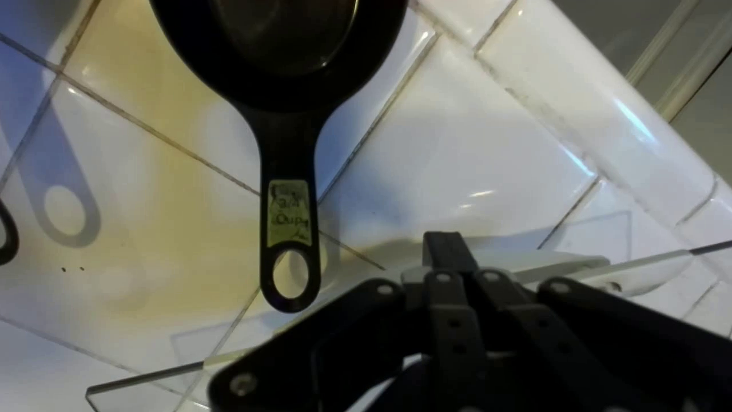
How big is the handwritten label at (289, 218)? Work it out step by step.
True span ~ 2.3 cm
Endpoints: (289, 179), (289, 240)
Span in the image = 240 - 179 = 61 px
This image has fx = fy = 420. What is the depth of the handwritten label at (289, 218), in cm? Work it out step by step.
Distance = focal length * true span / span in the image = 420 * 2.3 / 61 = 15.8 cm
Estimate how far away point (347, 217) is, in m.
0.198
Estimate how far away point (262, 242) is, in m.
0.154
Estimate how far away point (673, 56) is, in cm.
48.5
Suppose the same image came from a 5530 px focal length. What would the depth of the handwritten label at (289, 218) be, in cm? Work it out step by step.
Distance = focal length * true span / span in the image = 5530 * 2.3 / 61 = 208.5 cm
